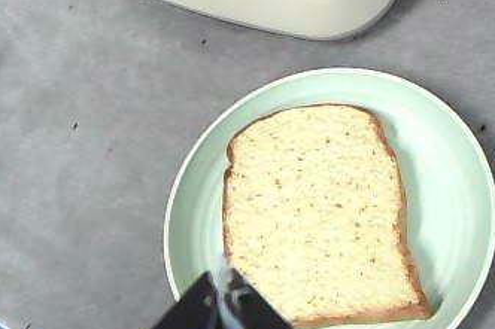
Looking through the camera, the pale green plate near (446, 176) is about 0.400m away.
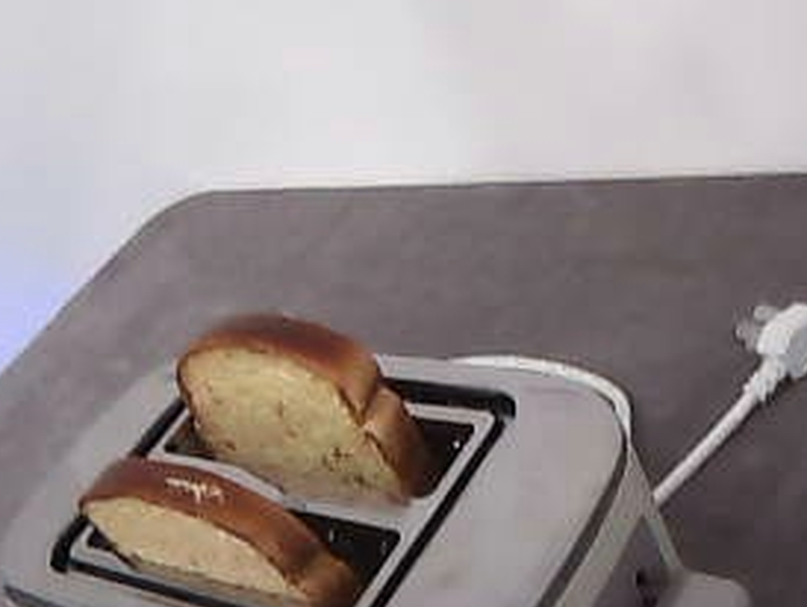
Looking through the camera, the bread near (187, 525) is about 0.454m away.
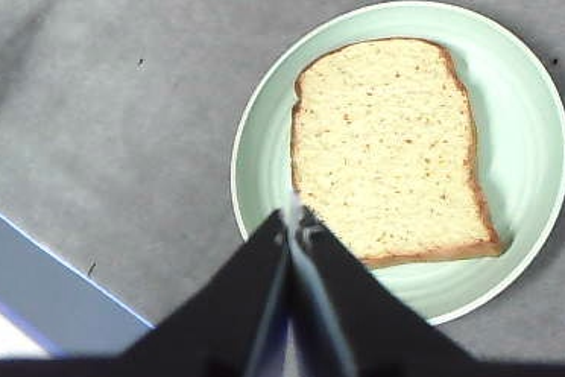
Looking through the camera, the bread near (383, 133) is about 0.410m away.
